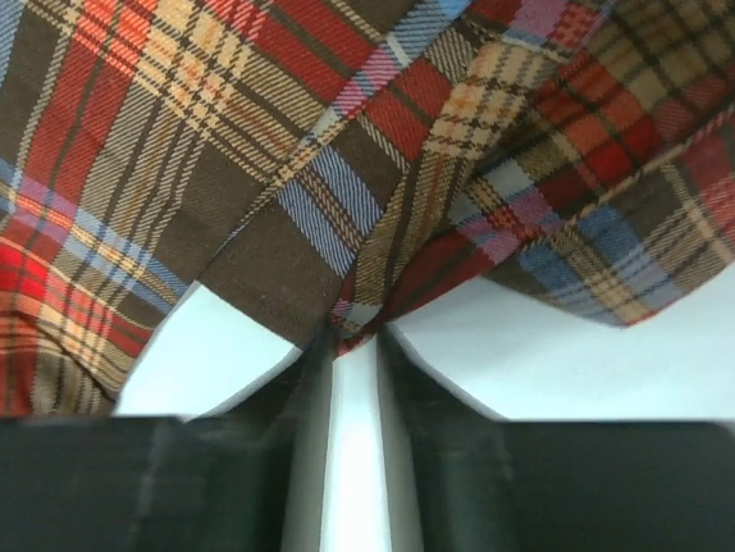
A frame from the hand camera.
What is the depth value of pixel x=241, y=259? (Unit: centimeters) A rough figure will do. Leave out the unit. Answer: 14
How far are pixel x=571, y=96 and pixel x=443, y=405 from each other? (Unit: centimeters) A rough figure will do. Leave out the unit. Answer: 7
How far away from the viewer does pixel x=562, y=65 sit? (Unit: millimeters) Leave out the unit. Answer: 103
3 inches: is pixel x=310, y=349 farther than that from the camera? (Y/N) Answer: Y
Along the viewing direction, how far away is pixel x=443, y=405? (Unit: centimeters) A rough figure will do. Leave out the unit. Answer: 8
